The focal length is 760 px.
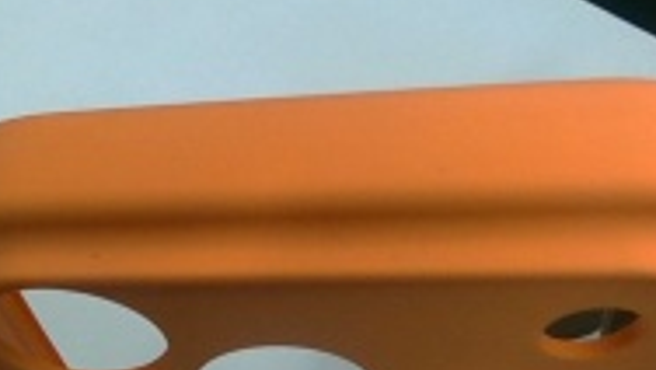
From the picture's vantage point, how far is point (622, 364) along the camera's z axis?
6.8 cm

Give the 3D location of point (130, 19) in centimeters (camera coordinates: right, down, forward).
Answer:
(-8.9, -7.4, 33.3)

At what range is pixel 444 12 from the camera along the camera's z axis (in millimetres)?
401

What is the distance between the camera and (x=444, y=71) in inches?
14.56

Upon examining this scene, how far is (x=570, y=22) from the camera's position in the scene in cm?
42.5

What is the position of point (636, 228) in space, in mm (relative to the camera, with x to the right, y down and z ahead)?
(22, 3, 56)

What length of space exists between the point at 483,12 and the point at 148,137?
0.373 m

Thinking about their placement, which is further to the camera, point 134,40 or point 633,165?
point 134,40

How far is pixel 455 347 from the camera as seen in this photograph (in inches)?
2.57

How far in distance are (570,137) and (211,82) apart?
0.275 metres

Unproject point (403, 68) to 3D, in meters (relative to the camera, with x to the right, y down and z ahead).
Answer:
(0.034, -0.055, 0.364)

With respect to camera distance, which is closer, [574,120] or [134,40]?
[574,120]

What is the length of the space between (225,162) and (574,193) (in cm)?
2.5

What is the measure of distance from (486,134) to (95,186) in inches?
1.19

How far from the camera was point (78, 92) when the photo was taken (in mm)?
297

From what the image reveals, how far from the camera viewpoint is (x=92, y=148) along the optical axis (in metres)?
0.061

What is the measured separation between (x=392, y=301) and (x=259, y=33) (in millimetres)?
305

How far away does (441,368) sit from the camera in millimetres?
68

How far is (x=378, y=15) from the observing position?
384 millimetres

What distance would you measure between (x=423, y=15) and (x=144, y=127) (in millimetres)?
347

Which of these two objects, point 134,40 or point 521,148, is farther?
point 134,40
